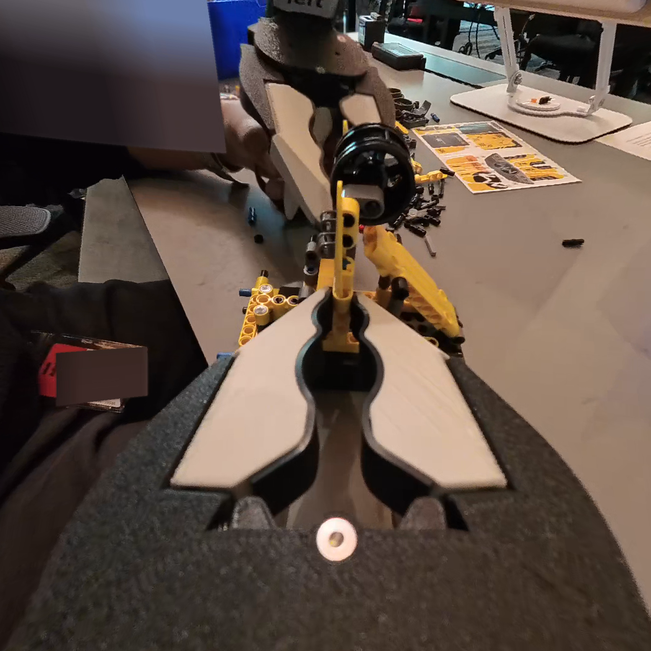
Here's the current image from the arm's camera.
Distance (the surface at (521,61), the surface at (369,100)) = 348.5 cm
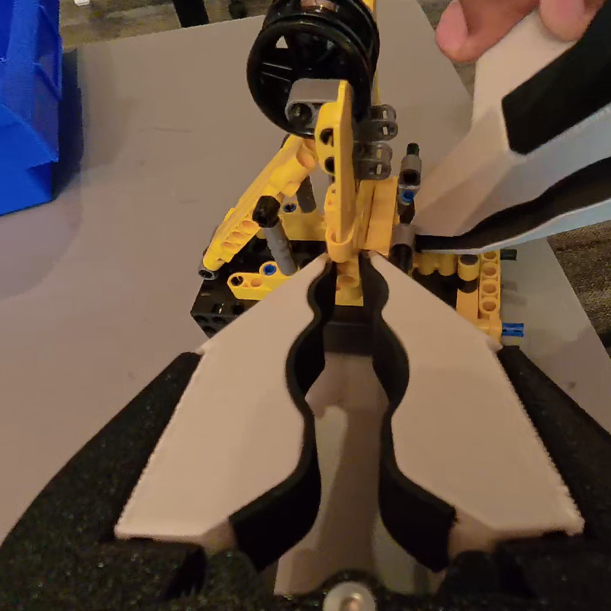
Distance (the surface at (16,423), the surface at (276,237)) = 14.3 cm
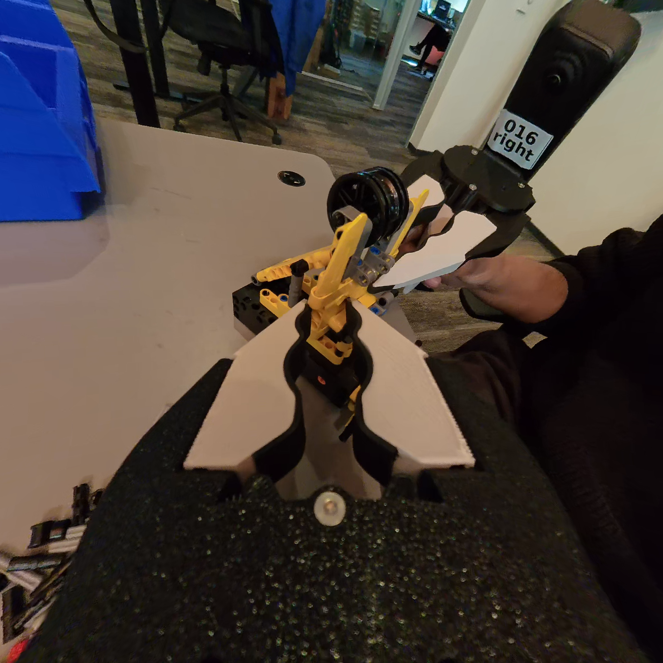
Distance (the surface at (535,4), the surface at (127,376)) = 328.1 cm
